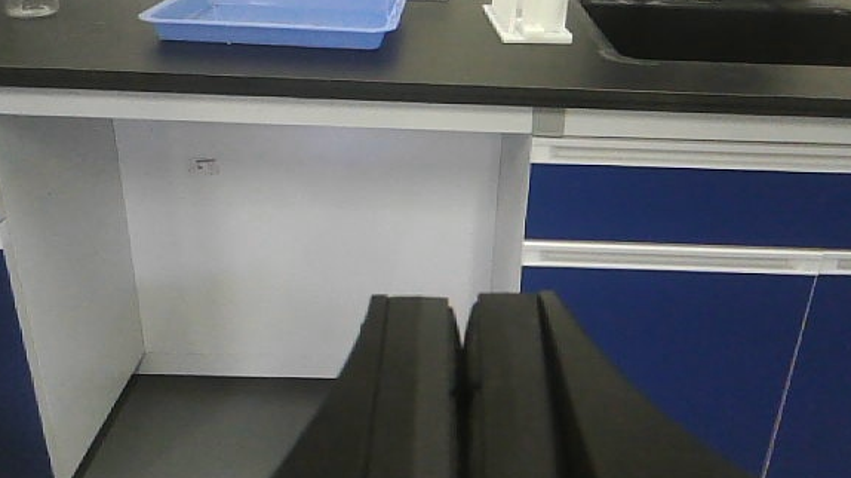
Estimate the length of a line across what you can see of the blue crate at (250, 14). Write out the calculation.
Physical span: about 33.1 cm
Edge pixels: (149, 9), (398, 22)
Span in the image = sqrt((398 - 149)^2 + (22 - 9)^2) = 249 px
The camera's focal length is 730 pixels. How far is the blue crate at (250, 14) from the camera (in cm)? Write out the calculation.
Depth = focal length * physical span / span in the image = 730 * 33.1 / 249 = 97.0 cm
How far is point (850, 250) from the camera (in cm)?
95.2
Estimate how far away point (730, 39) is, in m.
1.364
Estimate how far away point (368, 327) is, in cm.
10.3
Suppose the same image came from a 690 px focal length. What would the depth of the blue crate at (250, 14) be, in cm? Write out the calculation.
Depth = focal length * physical span / span in the image = 690 * 33.1 / 249 = 91.7 cm
